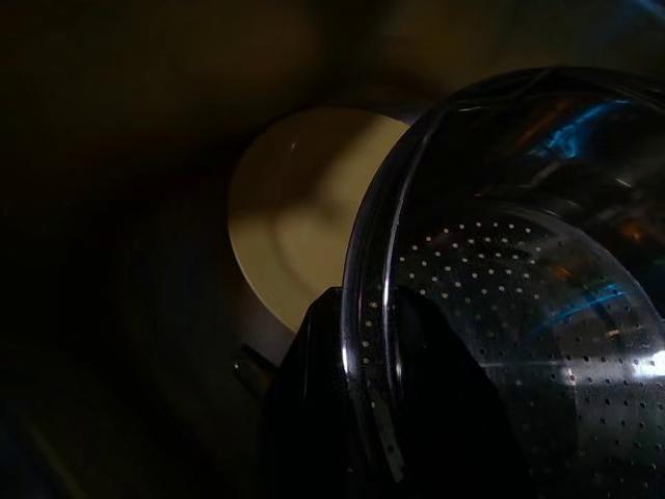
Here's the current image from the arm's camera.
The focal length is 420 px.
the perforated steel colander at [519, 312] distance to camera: 17.2 cm
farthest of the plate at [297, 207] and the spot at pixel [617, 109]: the plate at [297, 207]
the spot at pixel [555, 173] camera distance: 16.1 cm
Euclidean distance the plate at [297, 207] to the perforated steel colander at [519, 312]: 17.2 cm
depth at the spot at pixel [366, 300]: 8.6 cm
